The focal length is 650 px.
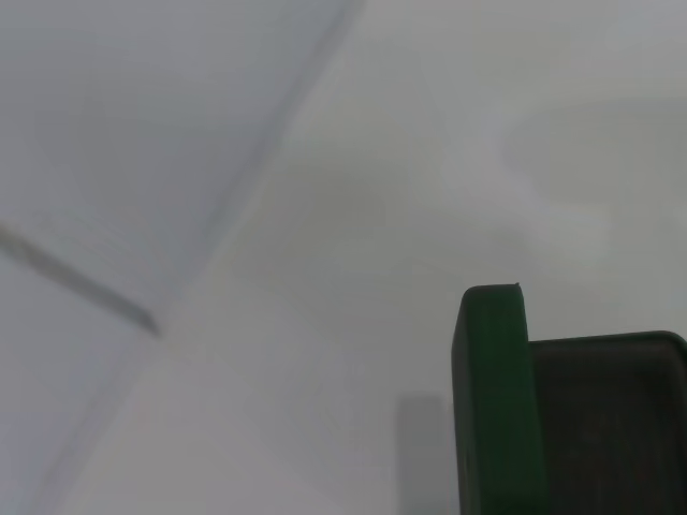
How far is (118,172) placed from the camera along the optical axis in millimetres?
397

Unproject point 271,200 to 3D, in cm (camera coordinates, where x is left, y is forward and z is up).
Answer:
(4.2, 41.7, 3.9)

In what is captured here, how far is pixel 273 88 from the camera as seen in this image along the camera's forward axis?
43.2 cm

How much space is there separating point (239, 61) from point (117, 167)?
10.2cm

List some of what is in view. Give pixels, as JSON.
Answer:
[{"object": "case", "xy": [495, 409]}]

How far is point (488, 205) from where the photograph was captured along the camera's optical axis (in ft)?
1.20

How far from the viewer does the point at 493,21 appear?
0.41 m

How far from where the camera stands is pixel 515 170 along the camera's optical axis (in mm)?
368

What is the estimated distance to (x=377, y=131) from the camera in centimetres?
41.0

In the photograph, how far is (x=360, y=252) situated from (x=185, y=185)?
123 millimetres

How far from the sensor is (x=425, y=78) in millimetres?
413

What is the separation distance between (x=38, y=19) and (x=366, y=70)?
0.20m

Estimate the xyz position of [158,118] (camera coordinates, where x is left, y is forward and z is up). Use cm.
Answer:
(10.9, 40.2, 8.7)

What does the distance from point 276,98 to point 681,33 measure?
0.795 ft

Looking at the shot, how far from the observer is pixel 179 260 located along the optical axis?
41.8cm
